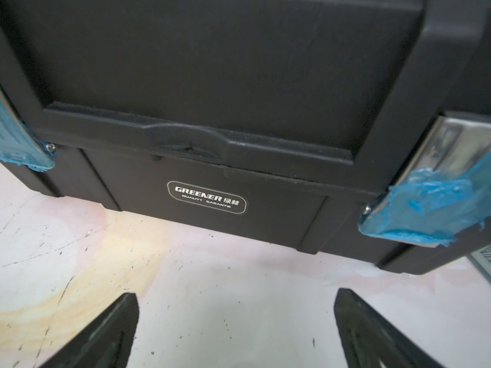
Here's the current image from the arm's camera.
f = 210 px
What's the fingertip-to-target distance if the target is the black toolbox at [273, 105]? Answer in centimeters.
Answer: 8.6 centimeters in a straight line.
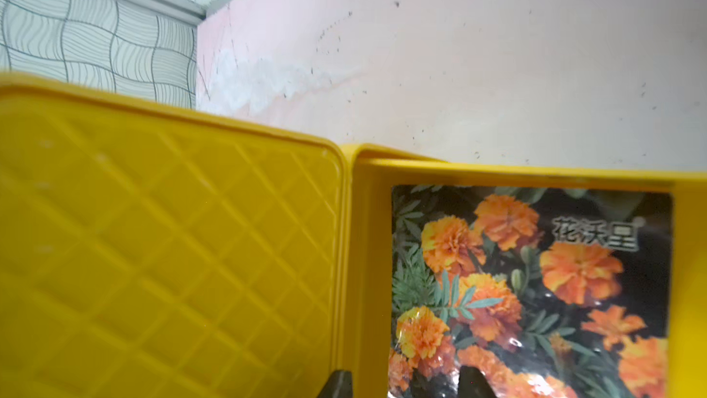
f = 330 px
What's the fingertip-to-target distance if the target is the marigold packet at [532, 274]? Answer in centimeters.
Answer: 6.6 centimeters in a straight line.
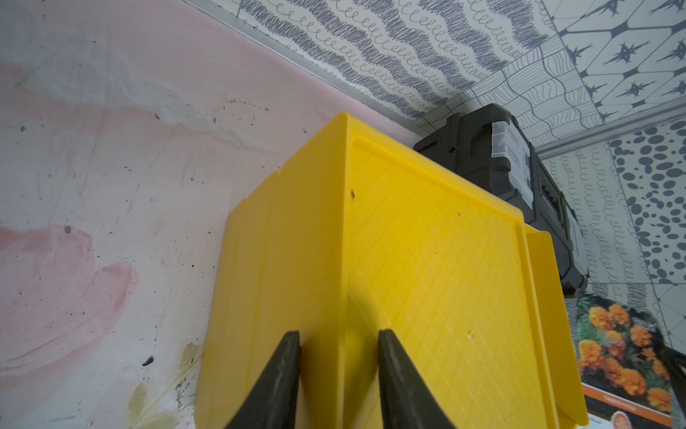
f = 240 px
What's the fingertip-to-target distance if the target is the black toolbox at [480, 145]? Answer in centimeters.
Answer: 39.3 centimeters in a straight line.
